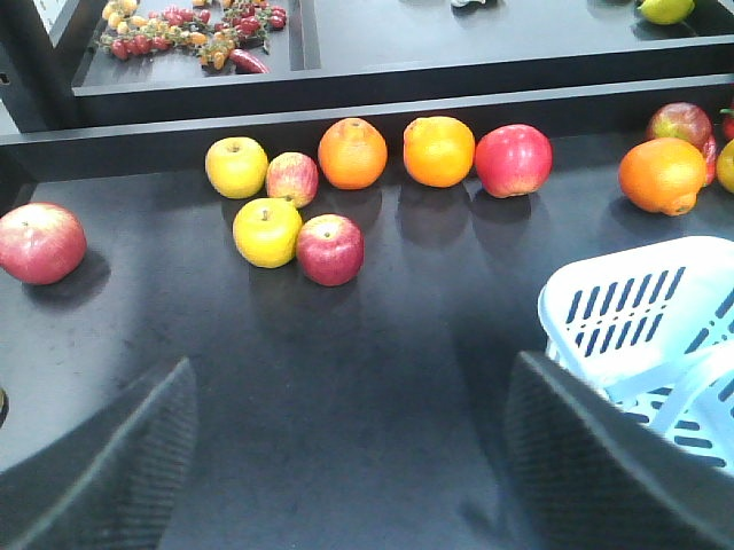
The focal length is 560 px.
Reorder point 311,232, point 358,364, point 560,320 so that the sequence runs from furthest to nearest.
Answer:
point 311,232, point 358,364, point 560,320

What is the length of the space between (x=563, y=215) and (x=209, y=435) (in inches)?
19.11

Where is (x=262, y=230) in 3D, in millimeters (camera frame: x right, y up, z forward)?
(-100, 21, 628)

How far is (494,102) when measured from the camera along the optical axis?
76.5cm

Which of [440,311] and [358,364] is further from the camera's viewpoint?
[440,311]

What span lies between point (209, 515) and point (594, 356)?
37.9cm

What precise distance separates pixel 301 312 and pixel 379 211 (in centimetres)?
18.3

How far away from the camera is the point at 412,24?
1054mm

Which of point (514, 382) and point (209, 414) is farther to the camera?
point (209, 414)

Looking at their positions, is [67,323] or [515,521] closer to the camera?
[515,521]

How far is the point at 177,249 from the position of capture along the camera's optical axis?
69.4 cm

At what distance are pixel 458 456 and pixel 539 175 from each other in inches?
13.77

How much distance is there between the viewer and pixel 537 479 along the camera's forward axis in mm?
106

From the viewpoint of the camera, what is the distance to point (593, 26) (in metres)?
1.02

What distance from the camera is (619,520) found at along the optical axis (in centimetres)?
7.7

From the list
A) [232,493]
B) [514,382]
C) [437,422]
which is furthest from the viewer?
[437,422]

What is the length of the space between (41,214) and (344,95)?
17.26 inches

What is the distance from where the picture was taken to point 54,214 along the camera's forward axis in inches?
24.76

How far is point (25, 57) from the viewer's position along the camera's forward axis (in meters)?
0.70

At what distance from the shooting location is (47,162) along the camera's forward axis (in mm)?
765

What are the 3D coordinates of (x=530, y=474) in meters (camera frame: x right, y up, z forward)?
(0.034, -0.043, 0.109)

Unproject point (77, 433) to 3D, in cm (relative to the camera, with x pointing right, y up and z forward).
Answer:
(-4.3, -2.9, 8.9)

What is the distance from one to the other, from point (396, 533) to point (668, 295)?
0.32 metres
